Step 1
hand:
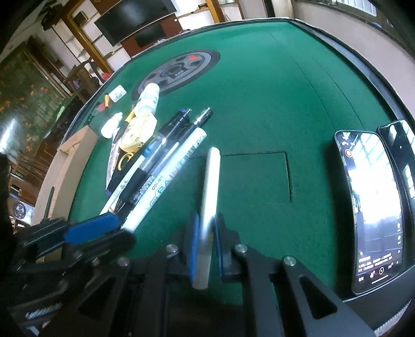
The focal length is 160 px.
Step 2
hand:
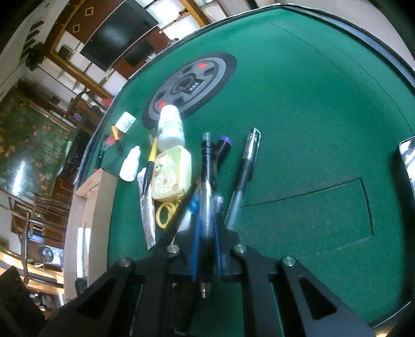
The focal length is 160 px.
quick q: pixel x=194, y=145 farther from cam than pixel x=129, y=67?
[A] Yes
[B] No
B

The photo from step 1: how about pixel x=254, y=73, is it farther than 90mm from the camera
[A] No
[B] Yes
B

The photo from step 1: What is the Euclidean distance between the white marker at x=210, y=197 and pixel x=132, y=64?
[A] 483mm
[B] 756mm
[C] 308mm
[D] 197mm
B

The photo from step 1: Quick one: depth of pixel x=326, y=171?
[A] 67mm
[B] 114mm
B

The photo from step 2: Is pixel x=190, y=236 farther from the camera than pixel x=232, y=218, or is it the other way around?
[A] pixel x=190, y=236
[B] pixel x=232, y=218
B

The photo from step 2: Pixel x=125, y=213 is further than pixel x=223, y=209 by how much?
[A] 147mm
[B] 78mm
B

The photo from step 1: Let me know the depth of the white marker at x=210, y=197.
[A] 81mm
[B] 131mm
B

